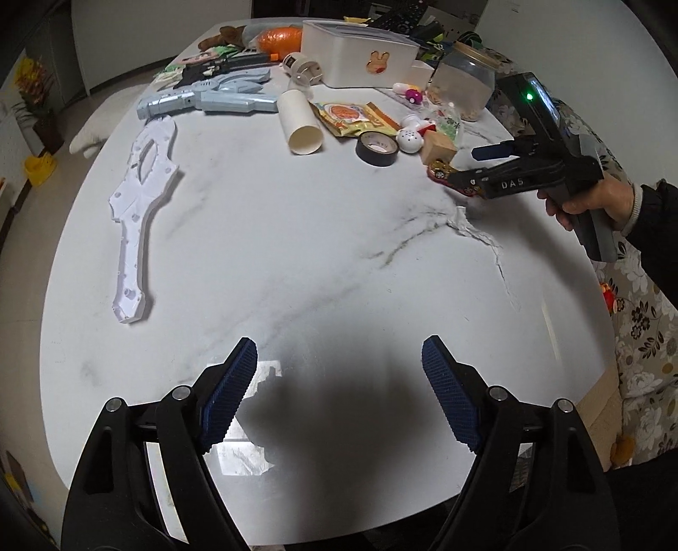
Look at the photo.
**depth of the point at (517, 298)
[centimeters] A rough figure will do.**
23 cm

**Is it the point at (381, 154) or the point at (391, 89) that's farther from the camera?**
The point at (391, 89)

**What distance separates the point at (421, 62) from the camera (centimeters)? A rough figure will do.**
39 cm

